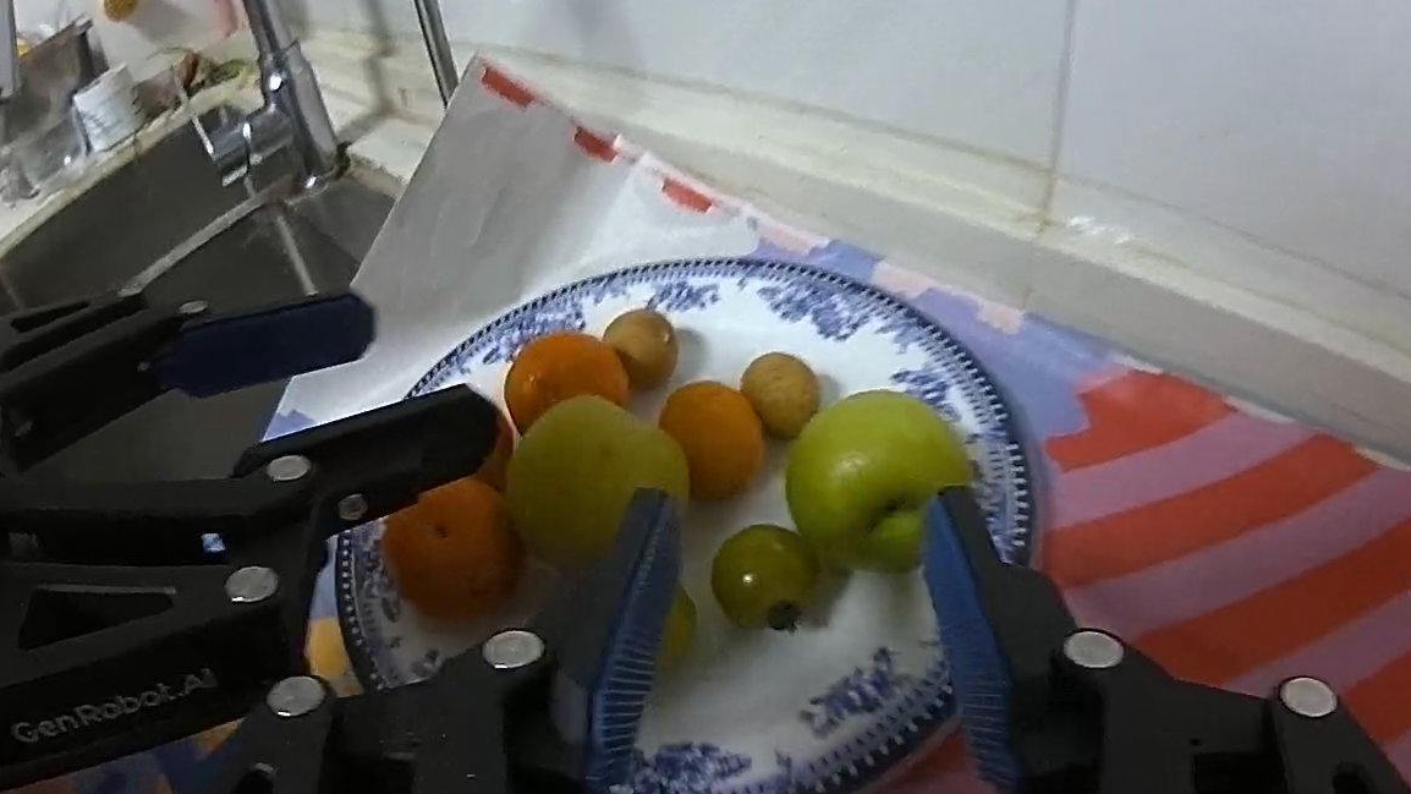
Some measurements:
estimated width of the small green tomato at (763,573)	28 millimeters.
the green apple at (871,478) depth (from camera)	182 millimeters.
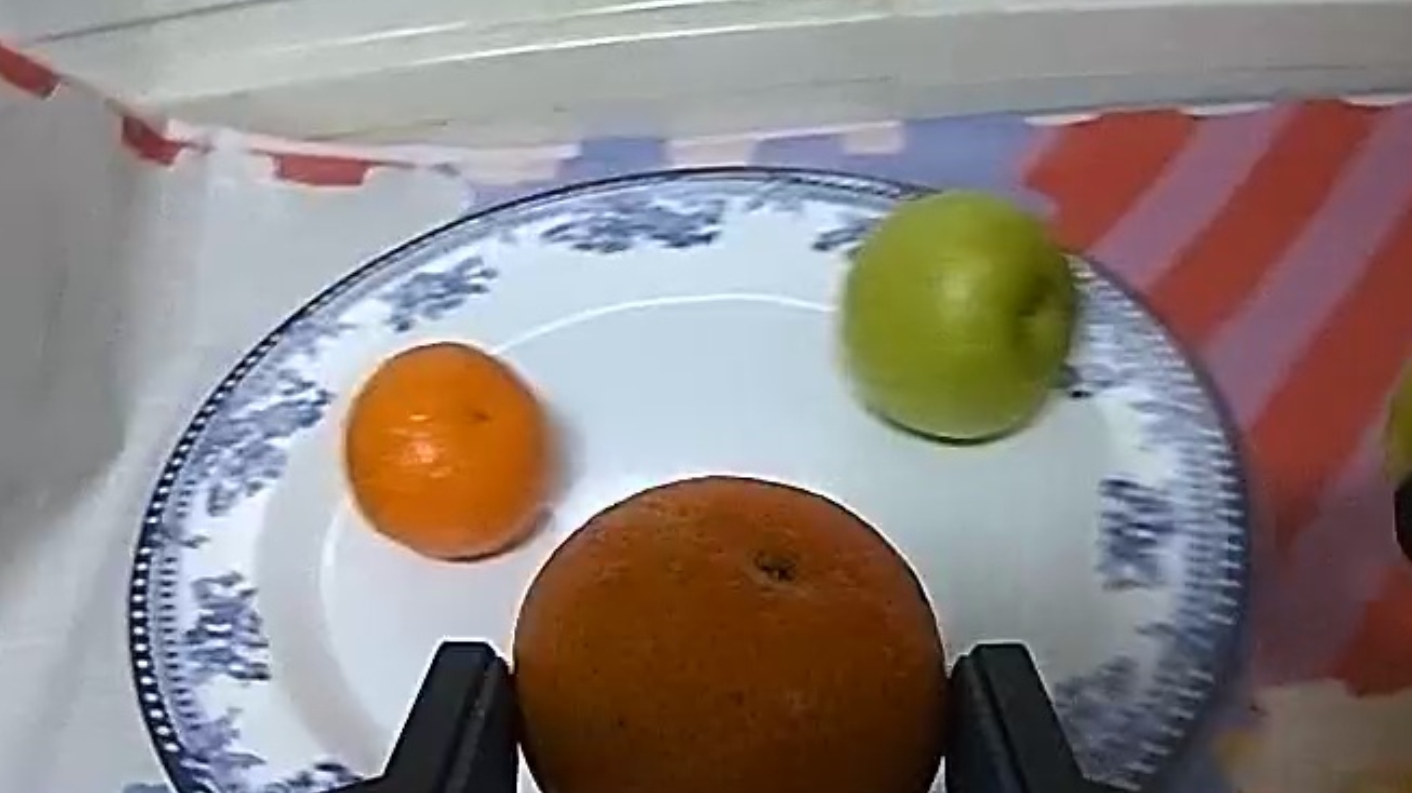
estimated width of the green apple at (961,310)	48 millimeters.
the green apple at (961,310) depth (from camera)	249 millimeters.
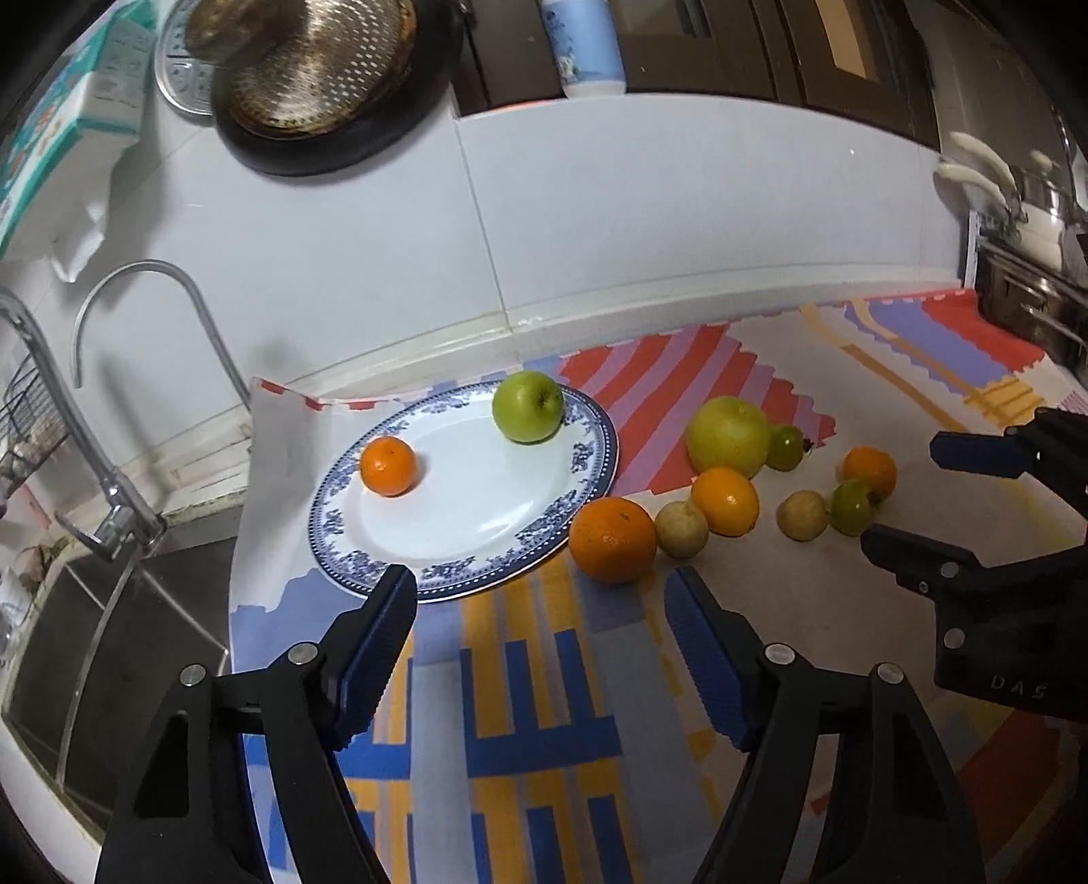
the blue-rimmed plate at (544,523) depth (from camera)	222 millimeters.
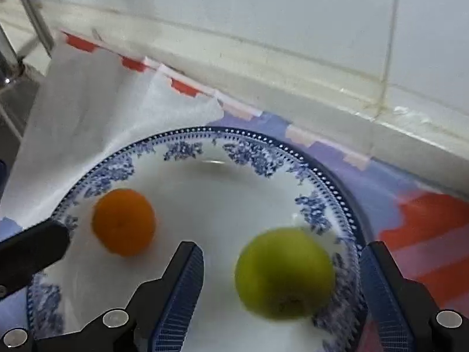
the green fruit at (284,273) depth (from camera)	157 millimeters.
